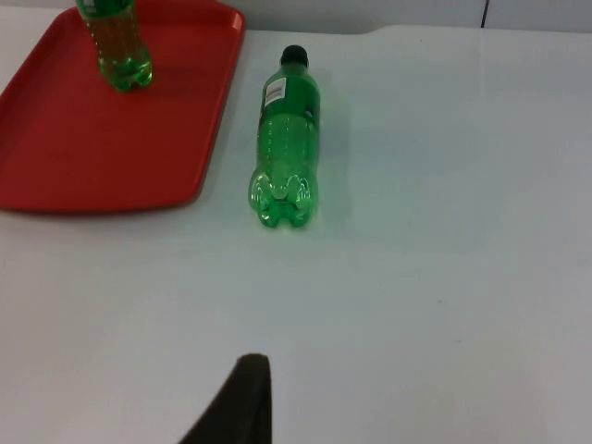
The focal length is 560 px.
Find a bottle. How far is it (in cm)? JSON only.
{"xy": [282, 190], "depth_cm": 48.0}
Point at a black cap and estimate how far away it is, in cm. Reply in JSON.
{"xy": [294, 55], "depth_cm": 61.4}
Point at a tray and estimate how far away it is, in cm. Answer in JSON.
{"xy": [87, 147], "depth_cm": 59.5}
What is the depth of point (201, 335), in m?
0.445
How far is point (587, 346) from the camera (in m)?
0.420
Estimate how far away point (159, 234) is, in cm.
51.5
